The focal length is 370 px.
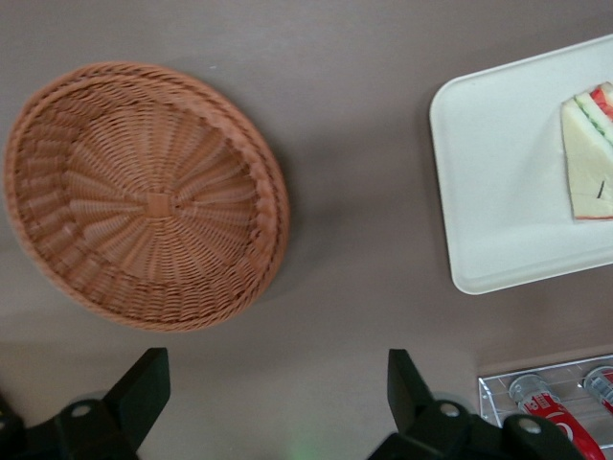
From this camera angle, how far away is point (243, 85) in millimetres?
386

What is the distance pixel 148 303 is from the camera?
452 mm

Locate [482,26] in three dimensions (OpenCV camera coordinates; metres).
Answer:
(0.172, -0.208, 0.367)

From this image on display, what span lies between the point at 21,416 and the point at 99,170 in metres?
0.433

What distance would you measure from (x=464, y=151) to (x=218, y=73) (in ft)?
0.913

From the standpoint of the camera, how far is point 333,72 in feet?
1.255

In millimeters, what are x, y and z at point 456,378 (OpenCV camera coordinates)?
(215, 209, 540)

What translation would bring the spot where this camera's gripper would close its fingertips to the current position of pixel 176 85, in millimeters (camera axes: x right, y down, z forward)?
(-107, -186, 168)

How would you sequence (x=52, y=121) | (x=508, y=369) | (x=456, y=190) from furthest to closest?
(x=508, y=369) → (x=456, y=190) → (x=52, y=121)

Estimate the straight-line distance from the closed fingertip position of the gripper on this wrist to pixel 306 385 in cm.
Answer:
41.7

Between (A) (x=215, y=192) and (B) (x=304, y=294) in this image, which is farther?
(B) (x=304, y=294)

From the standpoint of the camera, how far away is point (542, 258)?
1.530 ft

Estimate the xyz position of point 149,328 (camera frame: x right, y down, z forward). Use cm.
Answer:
(-18.8, 11.0, 43.6)

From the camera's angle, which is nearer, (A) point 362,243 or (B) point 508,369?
(A) point 362,243

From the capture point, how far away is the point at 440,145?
410mm

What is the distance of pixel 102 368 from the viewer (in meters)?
0.531

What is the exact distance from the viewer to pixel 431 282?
1.571ft

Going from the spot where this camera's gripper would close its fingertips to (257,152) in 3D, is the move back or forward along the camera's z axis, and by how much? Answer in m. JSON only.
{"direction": "forward", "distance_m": 0.193}

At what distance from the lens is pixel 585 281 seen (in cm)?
48.0

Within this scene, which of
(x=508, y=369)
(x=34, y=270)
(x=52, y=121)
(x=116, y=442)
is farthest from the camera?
(x=508, y=369)

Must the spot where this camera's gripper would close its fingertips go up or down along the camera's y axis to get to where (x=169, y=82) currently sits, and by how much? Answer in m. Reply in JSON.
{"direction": "up", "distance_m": 0.189}

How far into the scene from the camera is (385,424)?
0.575m

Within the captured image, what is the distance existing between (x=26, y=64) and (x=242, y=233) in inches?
10.93

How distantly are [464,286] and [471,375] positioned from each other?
158 mm

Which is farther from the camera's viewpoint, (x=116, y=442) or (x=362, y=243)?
(x=362, y=243)

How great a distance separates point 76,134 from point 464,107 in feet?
1.354

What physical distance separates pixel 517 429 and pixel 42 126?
43.8 cm
